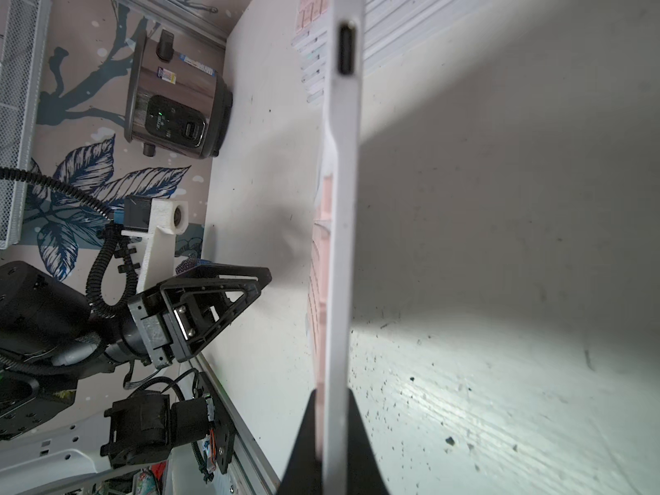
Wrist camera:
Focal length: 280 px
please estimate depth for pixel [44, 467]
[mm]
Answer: Approx. 344 millimeters.
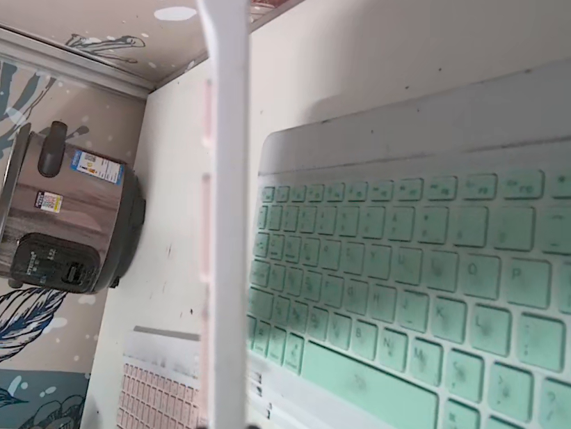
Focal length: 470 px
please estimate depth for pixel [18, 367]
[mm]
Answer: Approx. 701 millimeters.
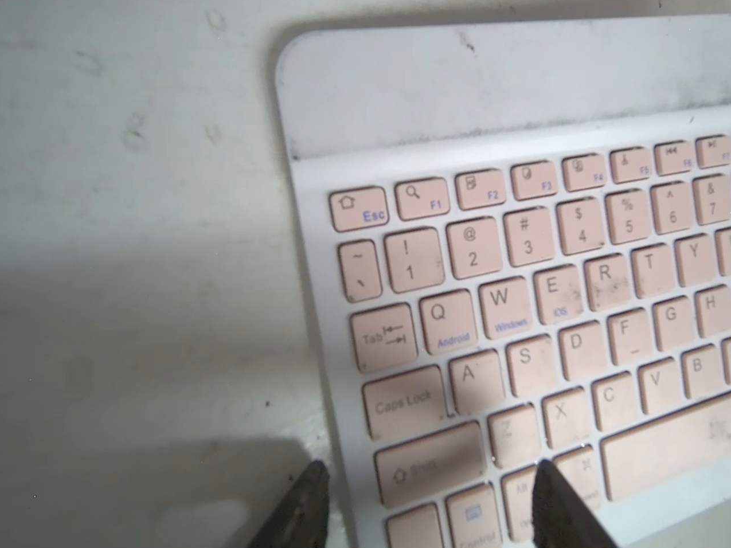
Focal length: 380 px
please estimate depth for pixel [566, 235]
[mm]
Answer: Approx. 103 millimeters.
